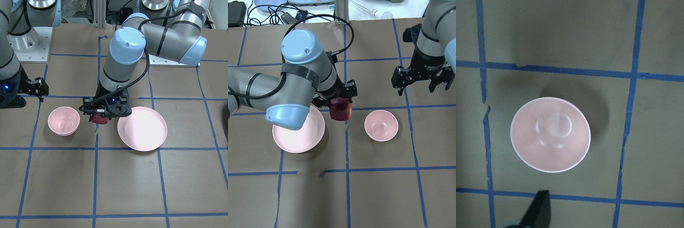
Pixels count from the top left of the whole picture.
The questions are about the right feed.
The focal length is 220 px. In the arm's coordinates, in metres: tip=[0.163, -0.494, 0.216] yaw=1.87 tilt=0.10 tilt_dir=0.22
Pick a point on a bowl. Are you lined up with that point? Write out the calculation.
Bowl: at (551, 133)
Where the gripper would land: (608, 122)
Gap right in the picture ≈ -0.100 m
Gap up in the picture ≈ -0.018 m
Picture right, in the arm's axes = (cos(yaw), sin(yaw)) = (cos(1.87), sin(1.87)) = (-0.295, 0.956)
Picture up, in the arm's axes = (-sin(yaw), cos(yaw)) = (-0.956, -0.295)
Move = gap right × picture right + gap up × picture up = -0.100 × (-0.295, 0.956) + (-0.018) × (-0.956, -0.295) = (0.047, -0.090) m
New position = tip + move = (0.163, -0.494) + (0.047, -0.090) = (0.210, -0.584) m
Distance to move = √(0.047² + (-0.090)²) = 0.102 m
Lined up (within 0.02 m)? 0.102 ≥ 0.02, so no
